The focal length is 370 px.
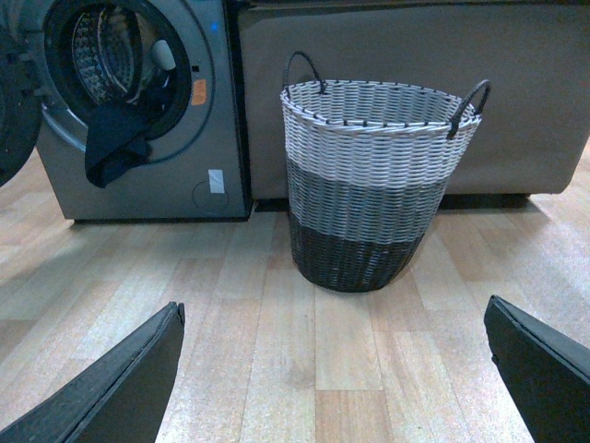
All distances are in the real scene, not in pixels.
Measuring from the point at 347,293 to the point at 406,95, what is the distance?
510mm

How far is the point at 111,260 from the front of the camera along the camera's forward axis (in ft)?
3.32

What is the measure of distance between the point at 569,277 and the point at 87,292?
3.966 feet

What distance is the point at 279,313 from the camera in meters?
0.84

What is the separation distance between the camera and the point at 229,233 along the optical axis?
3.652ft

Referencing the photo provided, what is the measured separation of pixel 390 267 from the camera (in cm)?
84.7

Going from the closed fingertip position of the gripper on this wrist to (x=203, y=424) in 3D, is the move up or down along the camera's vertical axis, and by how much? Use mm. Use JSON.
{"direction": "down", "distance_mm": 309}

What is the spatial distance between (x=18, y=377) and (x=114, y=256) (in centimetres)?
39.5

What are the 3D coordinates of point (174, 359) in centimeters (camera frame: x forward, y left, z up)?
(9.3, 3.1, -3.4)

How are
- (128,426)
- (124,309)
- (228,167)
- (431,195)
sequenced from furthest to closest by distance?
(228,167)
(124,309)
(431,195)
(128,426)

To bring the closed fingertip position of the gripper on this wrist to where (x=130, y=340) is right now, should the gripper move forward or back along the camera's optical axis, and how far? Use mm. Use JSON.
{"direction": "back", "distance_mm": 19}

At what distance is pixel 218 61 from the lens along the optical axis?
35.25 inches

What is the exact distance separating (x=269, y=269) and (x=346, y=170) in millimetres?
378

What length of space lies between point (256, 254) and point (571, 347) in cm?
96.1

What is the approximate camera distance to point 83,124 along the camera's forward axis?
3.176 ft

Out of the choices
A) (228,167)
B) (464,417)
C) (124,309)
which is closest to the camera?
(464,417)

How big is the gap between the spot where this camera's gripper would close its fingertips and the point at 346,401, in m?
0.62

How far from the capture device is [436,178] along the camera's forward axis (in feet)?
2.34

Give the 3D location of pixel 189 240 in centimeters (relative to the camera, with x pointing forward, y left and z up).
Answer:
(108.5, 31.3, -4.2)

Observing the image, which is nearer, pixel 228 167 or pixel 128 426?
pixel 128 426

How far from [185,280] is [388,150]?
592 millimetres

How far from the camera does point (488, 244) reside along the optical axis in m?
1.03

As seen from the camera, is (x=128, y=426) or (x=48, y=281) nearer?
(x=128, y=426)

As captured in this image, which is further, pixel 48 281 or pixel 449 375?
pixel 48 281

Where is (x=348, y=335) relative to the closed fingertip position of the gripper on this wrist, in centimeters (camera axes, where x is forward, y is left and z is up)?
(67.7, -10.5, -20.9)

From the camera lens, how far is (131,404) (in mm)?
75

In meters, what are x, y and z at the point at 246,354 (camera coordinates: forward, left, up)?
(0.740, 0.098, -0.260)
